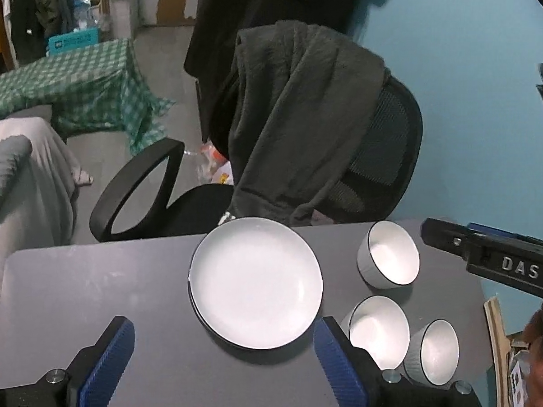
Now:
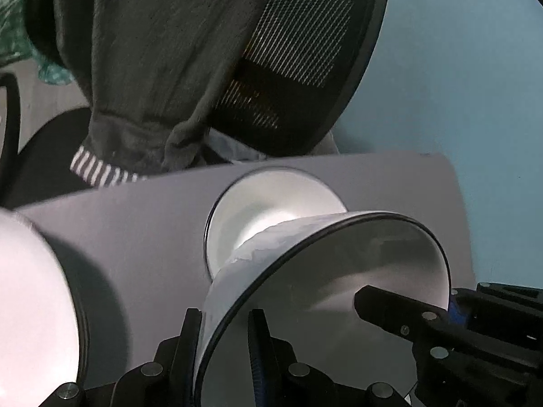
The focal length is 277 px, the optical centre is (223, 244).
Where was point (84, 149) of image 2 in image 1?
[229, 214]
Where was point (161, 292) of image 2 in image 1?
[336, 279]
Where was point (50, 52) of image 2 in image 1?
[219, 139]
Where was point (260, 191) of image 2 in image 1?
[377, 232]
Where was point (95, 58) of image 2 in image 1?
[255, 152]
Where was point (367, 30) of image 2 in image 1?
[413, 155]
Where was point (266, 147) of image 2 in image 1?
[354, 221]
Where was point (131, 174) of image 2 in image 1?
hidden
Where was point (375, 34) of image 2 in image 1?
[417, 156]
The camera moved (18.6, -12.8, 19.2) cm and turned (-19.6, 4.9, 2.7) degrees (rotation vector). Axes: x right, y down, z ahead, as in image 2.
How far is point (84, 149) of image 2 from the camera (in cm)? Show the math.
Match in image 1: (229, 214)
Lens distortion: too large to triangulate
Depth ≈ 40.5 cm
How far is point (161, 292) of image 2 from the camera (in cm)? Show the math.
Match in image 1: (336, 279)
Lens distortion: too large to triangulate
Depth ≈ 21.1 cm
